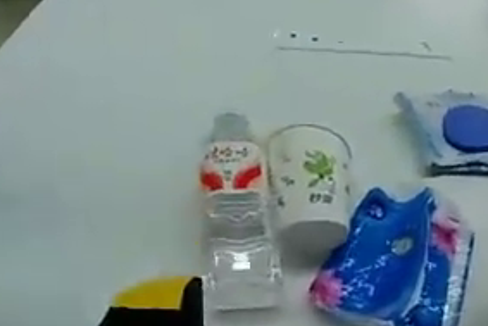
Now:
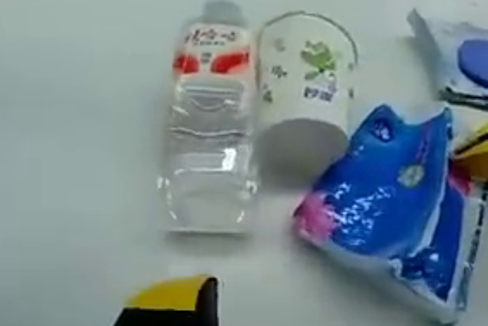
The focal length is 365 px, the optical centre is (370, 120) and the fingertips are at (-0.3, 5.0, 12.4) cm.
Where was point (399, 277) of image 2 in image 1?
out of view
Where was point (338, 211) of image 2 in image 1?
[345, 282]
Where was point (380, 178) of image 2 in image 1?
[377, 250]
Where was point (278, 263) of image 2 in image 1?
out of view
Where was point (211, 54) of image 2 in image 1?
[231, 171]
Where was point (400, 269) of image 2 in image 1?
out of view
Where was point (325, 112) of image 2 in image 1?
[327, 213]
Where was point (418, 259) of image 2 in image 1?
[409, 315]
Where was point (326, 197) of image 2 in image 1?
[334, 272]
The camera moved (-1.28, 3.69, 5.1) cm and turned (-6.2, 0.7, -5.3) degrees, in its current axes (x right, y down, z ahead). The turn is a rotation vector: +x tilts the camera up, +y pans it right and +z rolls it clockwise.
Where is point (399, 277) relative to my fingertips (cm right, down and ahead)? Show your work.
Match in image 1: out of view, so can't triangulate
Estimated depth ~ 17.7 cm
Right of the camera ~ 1.5 cm
Down from the camera ~ 8.2 cm
From the fingertips = (right, down, depth) - fingertips = (1.5, 8.2, 17.7) - (-0.3, 5.0, 12.4) = (1.8, 3.2, 5.3) cm
Between the fingers? no
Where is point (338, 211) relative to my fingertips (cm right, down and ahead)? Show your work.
Match in image 1: (345, 282)
Lens distortion: too large to triangulate
Estimated depth ~ 20.1 cm
Right of the camera = (x - centre x) * depth / focal length = (338 - 370) * 20.1 / 365 = -1.8 cm
Down from the camera = (y - centre y) * depth / focal length = (211 - 120) * 20.1 / 365 = 5.0 cm
From the fingertips = (right, down, depth) - fingertips = (-1.8, 5.0, 20.1) - (-0.3, 5.0, 12.4) = (-1.5, 0.0, 7.7) cm
Between the fingers? no
